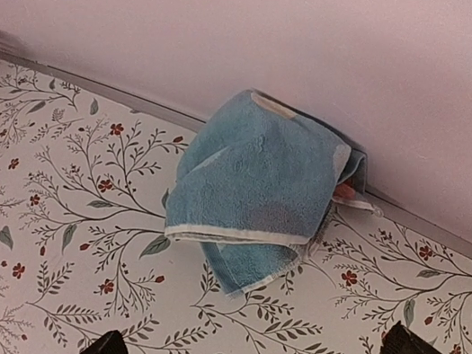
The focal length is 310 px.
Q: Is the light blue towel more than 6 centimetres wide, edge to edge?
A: yep
